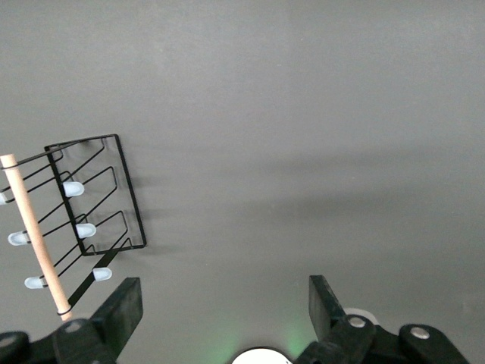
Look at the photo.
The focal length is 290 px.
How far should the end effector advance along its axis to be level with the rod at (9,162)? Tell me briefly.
Still 197 mm.
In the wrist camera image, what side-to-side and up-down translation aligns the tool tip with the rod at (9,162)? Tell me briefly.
Approximately 276 mm to the left and 73 mm up.
